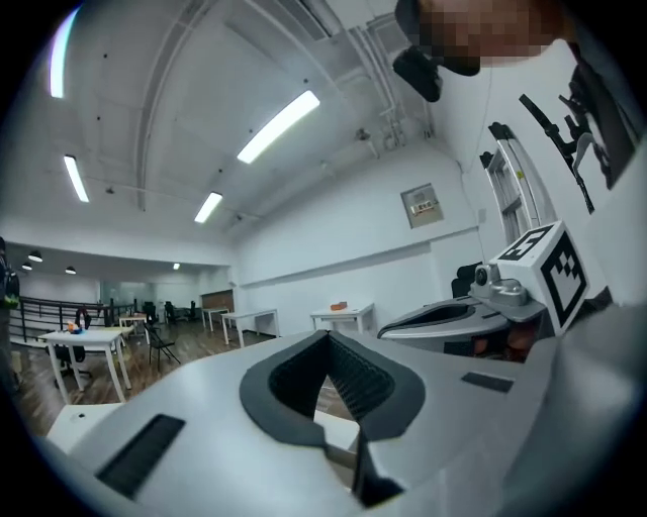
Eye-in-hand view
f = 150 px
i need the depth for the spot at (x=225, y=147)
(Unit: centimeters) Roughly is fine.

193 cm

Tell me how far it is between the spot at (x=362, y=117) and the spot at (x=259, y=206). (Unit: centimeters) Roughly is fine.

274 cm

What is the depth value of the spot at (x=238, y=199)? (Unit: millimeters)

3131 mm

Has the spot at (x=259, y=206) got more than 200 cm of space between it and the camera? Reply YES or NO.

YES

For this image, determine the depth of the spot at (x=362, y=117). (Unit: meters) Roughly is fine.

1.74 m

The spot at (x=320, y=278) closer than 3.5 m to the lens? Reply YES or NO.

YES

